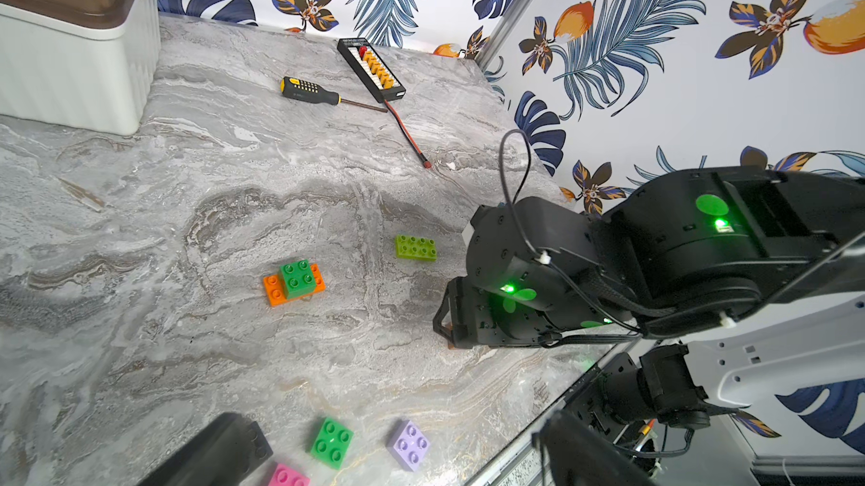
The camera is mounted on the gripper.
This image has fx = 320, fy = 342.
**In screen terms, is the green brick near x=332, y=442 up or down from the long orange lego brick near x=274, y=289?**
down

**In the picture, do the jaws of the gripper sit to the left or to the right of the long orange lego brick near x=274, y=289?**
right

**Would the fingertips overshoot the level of the green brick near x=332, y=442 were the gripper moved 20 cm forward along its axis?**
yep

